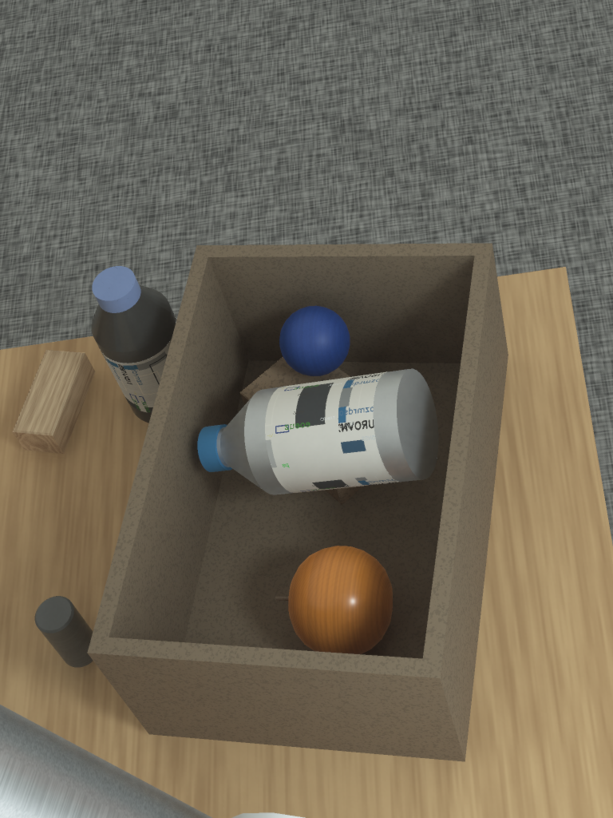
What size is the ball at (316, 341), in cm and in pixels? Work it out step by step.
Physical span ≈ 4.6 cm
Opposite edges: (279, 341), (350, 341)
Span in the image = 350 - 279 = 71 px
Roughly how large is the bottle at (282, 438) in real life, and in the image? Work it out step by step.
Physical span ≈ 15.4 cm
Opposite edges: (198, 448), (437, 421)
Span in the image = √((437 - 198)² + (448 - 421)²) = 241 px
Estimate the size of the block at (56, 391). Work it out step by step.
Physical span ≈ 7.8 cm
Opposite edges: (35, 450), (72, 352)
Span in the image = √((72 - 35)² + (450 - 352)²) = 105 px
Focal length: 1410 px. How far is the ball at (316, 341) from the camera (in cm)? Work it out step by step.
Depth = focal length × physical span / span in the image = 1410 × 4.6 / 71 = 91.4 cm
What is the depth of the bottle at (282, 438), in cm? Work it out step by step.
Depth = focal length × physical span / span in the image = 1410 × 15.4 / 241 = 90.1 cm
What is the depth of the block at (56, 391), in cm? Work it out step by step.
Depth = focal length × physical span / span in the image = 1410 × 7.8 / 105 = 104.7 cm
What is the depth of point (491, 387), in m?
0.915
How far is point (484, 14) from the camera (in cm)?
228.8
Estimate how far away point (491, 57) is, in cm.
222.8
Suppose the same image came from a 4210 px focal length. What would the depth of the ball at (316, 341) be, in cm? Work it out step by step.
Depth = focal length × physical span / span in the image = 4210 × 4.6 / 71 = 272.8 cm
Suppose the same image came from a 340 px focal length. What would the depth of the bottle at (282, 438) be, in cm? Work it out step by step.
Depth = focal length × physical span / span in the image = 340 × 15.4 / 241 = 21.7 cm
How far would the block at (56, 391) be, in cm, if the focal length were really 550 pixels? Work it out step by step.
Depth = focal length × physical span / span in the image = 550 × 7.8 / 105 = 40.9 cm
